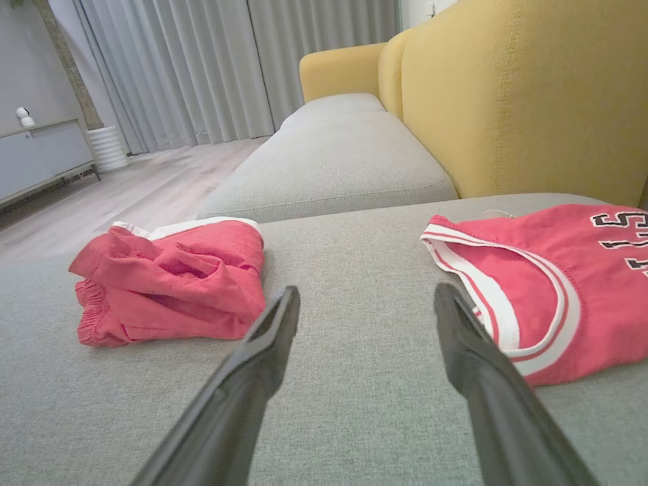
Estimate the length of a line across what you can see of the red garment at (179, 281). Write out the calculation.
True span ≈ 15.9 cm
Edge pixels: (75, 288), (259, 276)
Apparent span = √((259 − 75)² + (288 − 276)²) = 184 px
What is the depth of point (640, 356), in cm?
20.1
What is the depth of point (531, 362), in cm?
19.3
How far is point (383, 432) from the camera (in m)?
0.188
